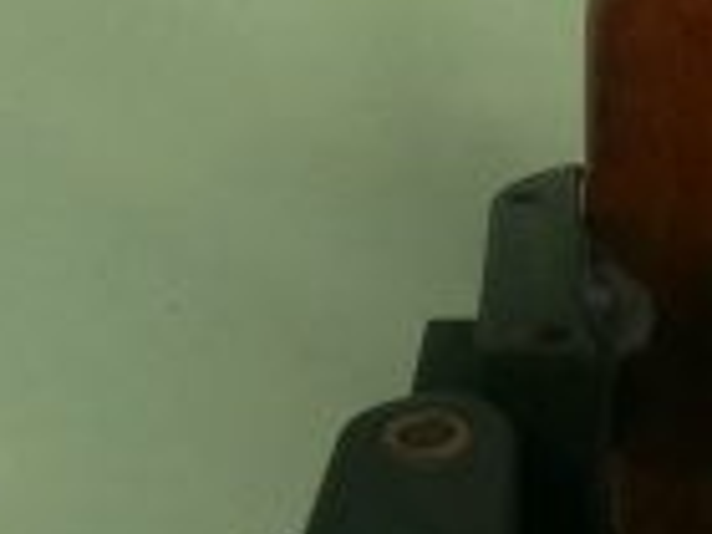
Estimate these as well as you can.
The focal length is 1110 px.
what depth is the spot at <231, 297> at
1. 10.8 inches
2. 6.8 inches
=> 2. 6.8 inches
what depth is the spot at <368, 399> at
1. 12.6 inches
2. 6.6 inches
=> 2. 6.6 inches
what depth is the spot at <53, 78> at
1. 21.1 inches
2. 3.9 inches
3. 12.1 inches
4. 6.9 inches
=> 4. 6.9 inches
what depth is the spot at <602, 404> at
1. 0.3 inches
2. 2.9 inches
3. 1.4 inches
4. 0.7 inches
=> 2. 2.9 inches
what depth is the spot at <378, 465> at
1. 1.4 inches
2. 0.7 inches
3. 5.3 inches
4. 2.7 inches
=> 4. 2.7 inches
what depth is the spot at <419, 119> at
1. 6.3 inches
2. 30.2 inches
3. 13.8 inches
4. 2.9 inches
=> 1. 6.3 inches
